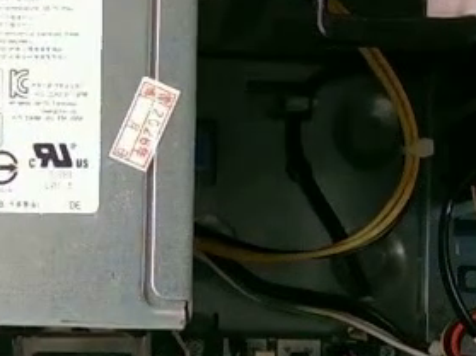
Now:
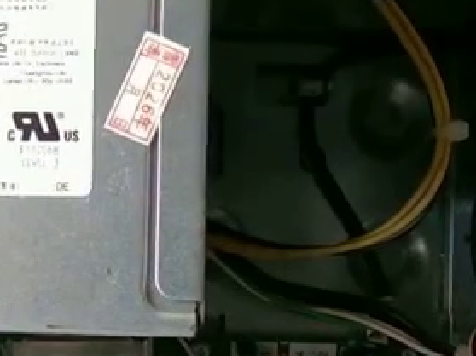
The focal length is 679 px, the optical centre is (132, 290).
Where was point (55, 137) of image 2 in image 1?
[68, 164]
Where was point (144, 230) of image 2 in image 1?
[142, 241]
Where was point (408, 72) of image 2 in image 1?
[383, 92]
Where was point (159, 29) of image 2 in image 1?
[155, 75]
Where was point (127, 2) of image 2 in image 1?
[128, 52]
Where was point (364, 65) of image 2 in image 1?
[347, 82]
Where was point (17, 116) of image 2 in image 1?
[37, 147]
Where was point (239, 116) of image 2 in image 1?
[231, 130]
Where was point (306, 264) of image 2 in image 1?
[293, 267]
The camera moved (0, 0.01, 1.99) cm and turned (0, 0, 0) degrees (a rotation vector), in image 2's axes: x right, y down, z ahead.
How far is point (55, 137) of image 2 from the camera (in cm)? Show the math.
In image 1: (68, 164)
Lens distortion: small
Without the rotation = (68, 164) rotated by (0, 0, 0) degrees = (68, 164)
Parallax in y = 164 - 137 = 27 px
Pixels from centre = 164 - 290 = -126 px
Depth = (focal length * move down - pixels from centre * move ahead) / parallax = (679 * 0.01 - (-126) * 1.99) / 27 = (6.79 - (-250.74)) / 27 = 257.53 / 27 = 9.5 cm
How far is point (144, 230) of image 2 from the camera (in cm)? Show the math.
In image 1: (142, 241)
Lens distortion: small
Without the rotation = (142, 241) rotated by (0, 0, 0) degrees = (142, 241)
Parallax in y = 241 - 230 = 11 px
Pixels from centre = 241 - 290 = -49 px
Depth = (focal length * move down - pixels from centre * move ahead) / parallax = (679 * 0.01 - (-49) * 1.99) / 11 = (6.79 - (-97.51)) / 11 = 104.3 / 11 = 9.5 cm
